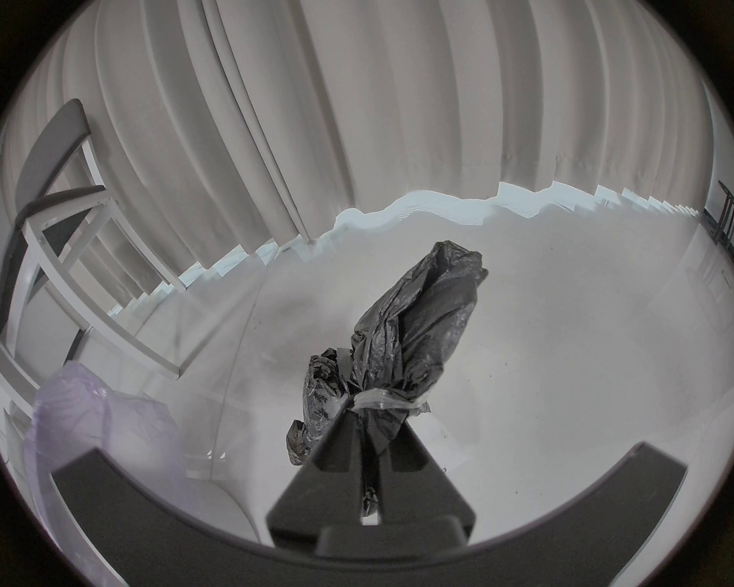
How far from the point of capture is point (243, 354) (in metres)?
0.302

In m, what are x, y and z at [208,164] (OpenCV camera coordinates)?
(-0.351, -0.287, 0.318)

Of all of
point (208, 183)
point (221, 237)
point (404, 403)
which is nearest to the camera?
point (404, 403)

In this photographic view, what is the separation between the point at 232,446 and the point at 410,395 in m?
0.300

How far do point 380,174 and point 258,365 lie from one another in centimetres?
44.1

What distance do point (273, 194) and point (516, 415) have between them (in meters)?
0.539

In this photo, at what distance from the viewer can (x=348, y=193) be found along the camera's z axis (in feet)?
1.455

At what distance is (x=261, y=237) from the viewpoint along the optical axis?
1.611ft

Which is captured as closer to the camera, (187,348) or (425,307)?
(425,307)

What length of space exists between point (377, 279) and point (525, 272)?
257 mm

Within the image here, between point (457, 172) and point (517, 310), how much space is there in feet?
1.030

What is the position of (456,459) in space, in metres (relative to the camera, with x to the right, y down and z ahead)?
(0.090, 0.165, 0.151)

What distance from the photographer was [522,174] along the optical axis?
0.361 m

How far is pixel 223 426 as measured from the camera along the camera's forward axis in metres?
0.220

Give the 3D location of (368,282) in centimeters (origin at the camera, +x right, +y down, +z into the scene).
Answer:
(0.5, -2.0, 34.5)

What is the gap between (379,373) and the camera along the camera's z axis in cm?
7.1

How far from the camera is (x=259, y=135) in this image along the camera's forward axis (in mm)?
273

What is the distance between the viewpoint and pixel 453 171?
372 mm

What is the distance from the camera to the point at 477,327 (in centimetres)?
24.0

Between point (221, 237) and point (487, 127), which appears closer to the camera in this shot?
point (487, 127)

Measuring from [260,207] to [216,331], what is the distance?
0.939 feet

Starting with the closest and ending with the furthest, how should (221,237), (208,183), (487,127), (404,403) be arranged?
(404,403) → (487,127) → (208,183) → (221,237)

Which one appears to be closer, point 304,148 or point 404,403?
point 404,403
